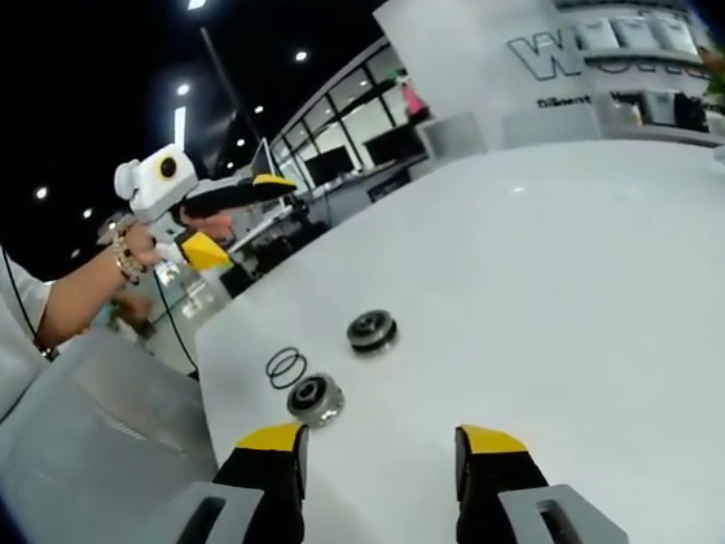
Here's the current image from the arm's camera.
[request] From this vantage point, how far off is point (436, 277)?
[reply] 0.286 m
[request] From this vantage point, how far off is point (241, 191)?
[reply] 0.262 m
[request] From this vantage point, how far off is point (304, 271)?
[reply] 0.535 m
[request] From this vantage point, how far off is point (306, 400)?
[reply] 0.175 m
